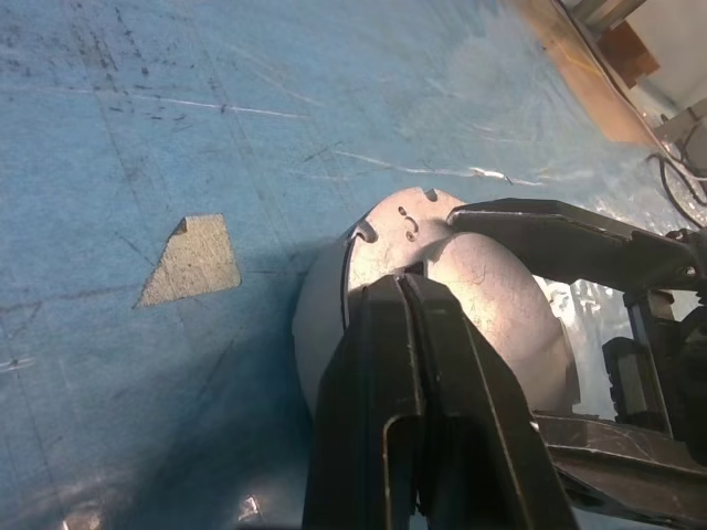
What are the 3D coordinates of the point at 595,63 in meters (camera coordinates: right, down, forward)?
(0.426, -0.358, 0.763)

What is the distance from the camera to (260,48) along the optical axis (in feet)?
0.61

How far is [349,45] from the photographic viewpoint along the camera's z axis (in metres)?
0.24

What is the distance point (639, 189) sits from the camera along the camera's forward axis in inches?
20.41

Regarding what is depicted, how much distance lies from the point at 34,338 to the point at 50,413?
16 millimetres

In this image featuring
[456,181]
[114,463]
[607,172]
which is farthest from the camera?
[607,172]

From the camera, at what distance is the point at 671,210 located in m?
0.58

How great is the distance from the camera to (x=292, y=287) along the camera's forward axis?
5.42 inches

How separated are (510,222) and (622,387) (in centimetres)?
6.0

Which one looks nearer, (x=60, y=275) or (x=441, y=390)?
(x=441, y=390)

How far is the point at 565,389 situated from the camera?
120 mm

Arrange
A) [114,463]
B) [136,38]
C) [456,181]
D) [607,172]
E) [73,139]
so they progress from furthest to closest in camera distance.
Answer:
1. [607,172]
2. [456,181]
3. [136,38]
4. [73,139]
5. [114,463]

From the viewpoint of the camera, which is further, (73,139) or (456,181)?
(456,181)

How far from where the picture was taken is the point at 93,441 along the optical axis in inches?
3.45

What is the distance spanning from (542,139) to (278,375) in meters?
0.35

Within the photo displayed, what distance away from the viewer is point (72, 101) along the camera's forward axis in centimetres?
12.1

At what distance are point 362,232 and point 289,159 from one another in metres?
0.06

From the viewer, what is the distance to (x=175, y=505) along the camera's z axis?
91 mm

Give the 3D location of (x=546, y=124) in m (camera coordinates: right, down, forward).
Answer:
(0.180, -0.133, 0.407)

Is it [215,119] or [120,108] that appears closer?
[120,108]

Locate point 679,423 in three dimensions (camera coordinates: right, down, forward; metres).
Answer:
(0.083, 0.040, 0.110)

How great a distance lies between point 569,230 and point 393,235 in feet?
0.17

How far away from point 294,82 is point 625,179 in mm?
459
